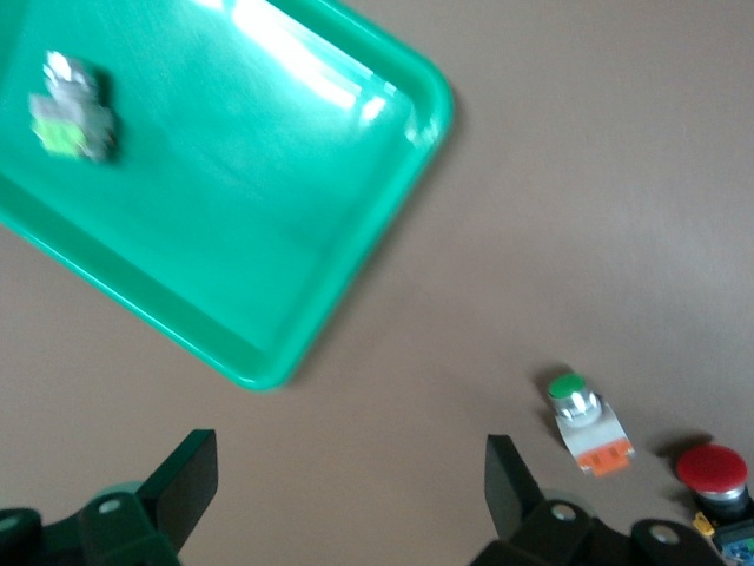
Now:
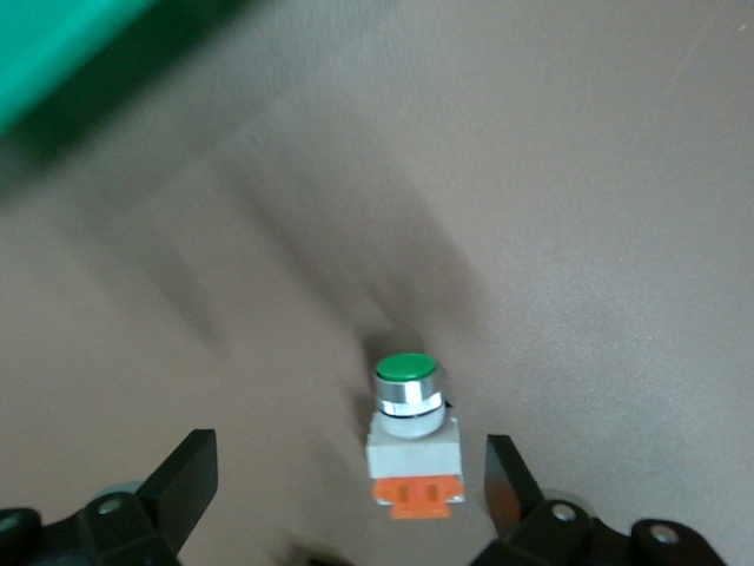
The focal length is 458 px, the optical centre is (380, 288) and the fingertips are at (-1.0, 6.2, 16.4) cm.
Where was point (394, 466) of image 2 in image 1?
[584, 445]
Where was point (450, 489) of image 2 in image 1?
[623, 447]
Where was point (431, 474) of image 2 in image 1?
[608, 442]
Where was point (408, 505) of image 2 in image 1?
[601, 464]
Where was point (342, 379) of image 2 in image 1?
[527, 404]
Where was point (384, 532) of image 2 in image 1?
[593, 487]
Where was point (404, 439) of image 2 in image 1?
[583, 427]
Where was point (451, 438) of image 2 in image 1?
[611, 417]
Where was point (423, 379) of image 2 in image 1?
[580, 390]
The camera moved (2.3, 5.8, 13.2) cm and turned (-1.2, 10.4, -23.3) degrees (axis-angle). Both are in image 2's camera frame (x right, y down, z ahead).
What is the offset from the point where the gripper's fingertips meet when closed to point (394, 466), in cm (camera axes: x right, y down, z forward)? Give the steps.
In image 1: (584, 445)
Lens distortion: small
Corrected for the turn = (584, 445) rotated by (1.2, -10.4, 23.3) degrees = (421, 475)
Disparity in x = 421 − 394 = 27 px
Pixels from centre = 421 − 380 = 41 px
Depth = (focal length × move right − pixels from centre × move ahead) / disparity = (458 × 2.3 − 41 × 13.2) / 27 = (1053.4 − 541.2) / 27 = 512.2 / 27 = 19.0 cm
Right of the camera = (x − centre x) × depth / focal length = (394 − 380) × 19.0 / 458 = 0.6 cm
Down from the camera = (y − centre y) × depth / focal length = (466 − 288) × 19.0 / 458 = 7.4 cm
Offset = (right, down, depth) − fingertips = (0.6, 7.4, 19.0) − (-1.0, 6.2, 16.4) = (1.6, 1.2, 2.6) cm
Is that point where the fingertips would close? no
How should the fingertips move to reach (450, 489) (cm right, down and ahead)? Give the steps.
In image 1: (623, 447)
Lens distortion: small
Corrected for the turn = (623, 447) rotated by (1.2, -10.4, 23.3) degrees = (453, 489)
Disparity in x = 453 − 450 = 3 px, too small to triangulate
Depth by eye ≈ 17.7 cm
Right of the camera = (x − centre x) × depth / focal length = (450 − 380) × 17.7 / 458 = 2.7 cm
Down from the camera = (y − centre y) × depth / focal length = (489 − 288) × 17.7 / 458 = 7.8 cm
Offset = (right, down, depth) − fingertips = (2.7, 7.8, 17.7) − (-1.0, 6.2, 16.4) = (3.7, 1.6, 1.3) cm
Is that point where the fingertips would close? no
